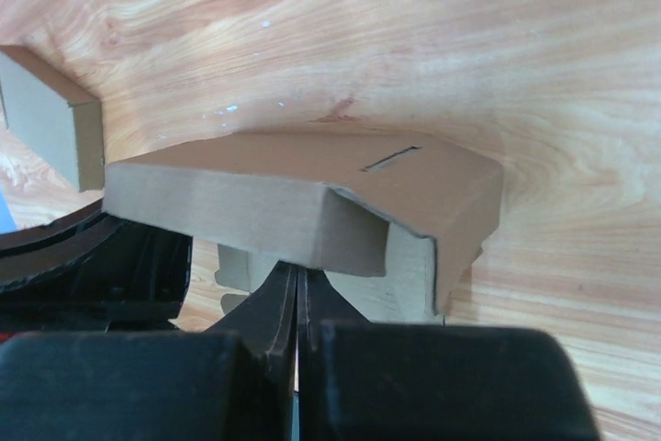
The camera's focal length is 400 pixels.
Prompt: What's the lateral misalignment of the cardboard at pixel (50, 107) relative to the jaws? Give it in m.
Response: 0.198 metres to the left

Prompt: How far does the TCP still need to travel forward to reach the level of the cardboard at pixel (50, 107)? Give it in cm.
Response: 19.4 centimetres

